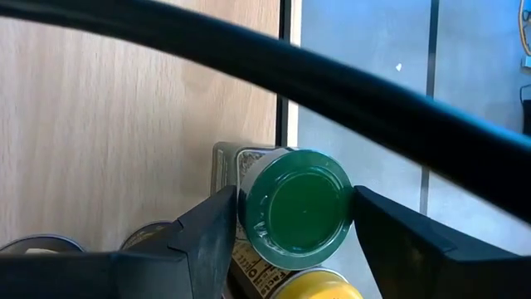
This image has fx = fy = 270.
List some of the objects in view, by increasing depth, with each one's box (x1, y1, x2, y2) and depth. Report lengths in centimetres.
- round metal can: [238, 148, 352, 270], 9.4 cm
- round metal can: [0, 234, 84, 254], 14.8 cm

